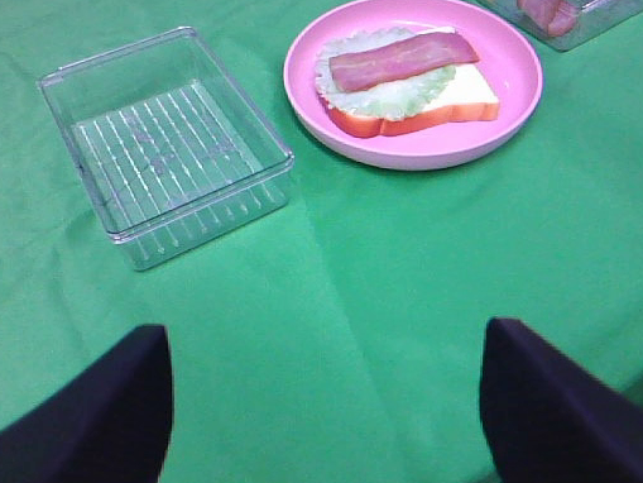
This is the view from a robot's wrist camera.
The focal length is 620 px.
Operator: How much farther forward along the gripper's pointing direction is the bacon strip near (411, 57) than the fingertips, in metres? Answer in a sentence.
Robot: The gripper's remaining advance to be level with the bacon strip near (411, 57) is 0.427 metres.
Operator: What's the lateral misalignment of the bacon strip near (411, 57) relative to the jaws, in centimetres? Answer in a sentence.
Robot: Compared with the fingertips, the bacon strip near (411, 57) sits off to the side by 7.9 centimetres right.
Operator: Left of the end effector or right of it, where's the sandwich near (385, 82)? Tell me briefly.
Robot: The sandwich near (385, 82) lies to the gripper's right.
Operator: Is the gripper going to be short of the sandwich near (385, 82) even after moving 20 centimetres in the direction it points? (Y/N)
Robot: Y
